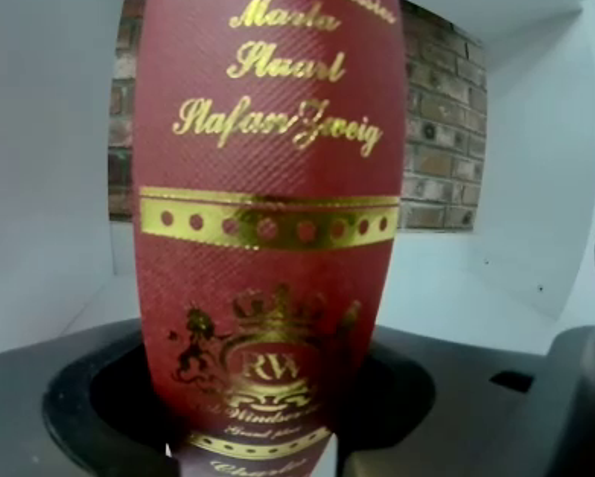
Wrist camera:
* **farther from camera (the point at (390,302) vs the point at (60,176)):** the point at (390,302)
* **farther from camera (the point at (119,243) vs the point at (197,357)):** the point at (119,243)
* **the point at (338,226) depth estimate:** 2.1 inches
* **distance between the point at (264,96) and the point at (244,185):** 0.7 inches
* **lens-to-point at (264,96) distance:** 1.6 inches
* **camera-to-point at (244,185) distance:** 1.8 inches
